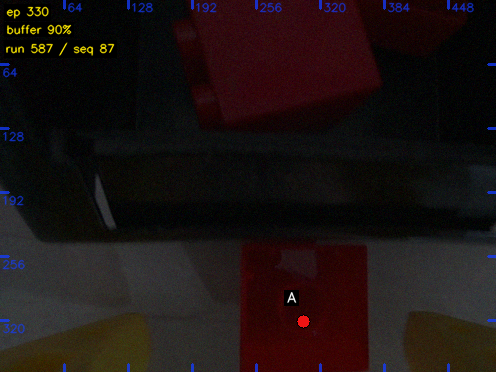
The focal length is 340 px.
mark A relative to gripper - 0.007 m right / 0.009 m up / 0.005 m back
